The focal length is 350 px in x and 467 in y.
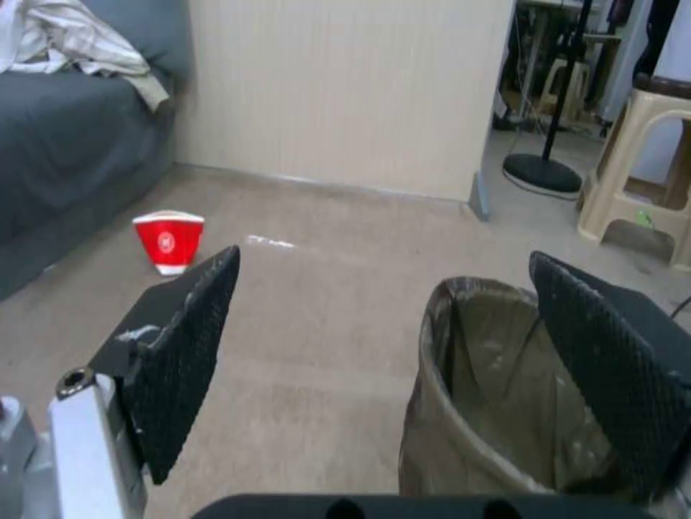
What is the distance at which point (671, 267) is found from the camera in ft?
4.119

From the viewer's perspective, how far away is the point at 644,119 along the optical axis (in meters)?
1.178

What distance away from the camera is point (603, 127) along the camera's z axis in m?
3.277

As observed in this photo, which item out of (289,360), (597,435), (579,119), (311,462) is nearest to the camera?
(597,435)

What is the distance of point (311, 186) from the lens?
1351 mm

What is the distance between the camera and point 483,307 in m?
0.445

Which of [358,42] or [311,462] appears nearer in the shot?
[311,462]

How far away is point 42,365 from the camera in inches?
22.86

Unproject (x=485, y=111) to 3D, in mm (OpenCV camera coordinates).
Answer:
(522, -423, 1308)

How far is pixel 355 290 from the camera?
0.901 m

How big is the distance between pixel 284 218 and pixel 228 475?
704 millimetres

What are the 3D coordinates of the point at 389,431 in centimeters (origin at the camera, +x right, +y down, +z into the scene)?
(7.7, 22.1, 61.8)

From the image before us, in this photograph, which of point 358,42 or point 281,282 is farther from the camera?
point 358,42

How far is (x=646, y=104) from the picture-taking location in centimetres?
116.5

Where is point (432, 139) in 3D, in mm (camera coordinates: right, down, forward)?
(330, -351, 1336)

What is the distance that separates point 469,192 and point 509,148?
103.1 cm

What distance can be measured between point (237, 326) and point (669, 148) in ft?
5.856

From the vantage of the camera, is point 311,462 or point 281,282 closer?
point 311,462

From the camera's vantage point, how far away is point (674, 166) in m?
1.373

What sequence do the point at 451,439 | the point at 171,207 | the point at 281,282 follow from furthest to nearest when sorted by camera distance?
the point at 171,207, the point at 281,282, the point at 451,439

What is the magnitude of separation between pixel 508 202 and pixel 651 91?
0.526 meters

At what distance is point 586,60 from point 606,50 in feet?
0.603

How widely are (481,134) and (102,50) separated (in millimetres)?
1236
